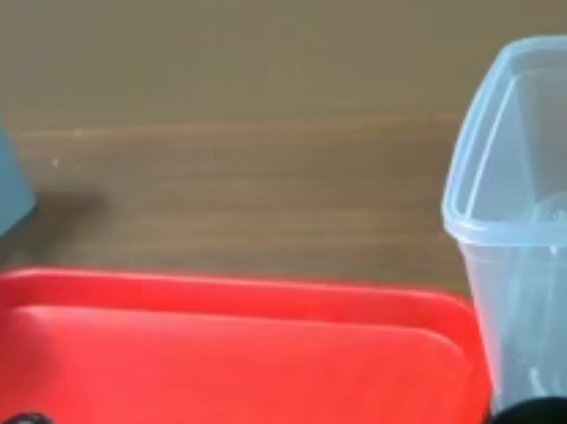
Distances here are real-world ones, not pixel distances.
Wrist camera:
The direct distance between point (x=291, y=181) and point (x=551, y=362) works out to 11.3 inches.
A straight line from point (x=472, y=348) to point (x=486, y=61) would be 10.9 inches long.
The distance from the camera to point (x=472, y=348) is 15.3 inches.
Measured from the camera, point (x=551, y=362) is 12.3 inches away.
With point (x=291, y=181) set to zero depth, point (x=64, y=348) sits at -4.3 inches.
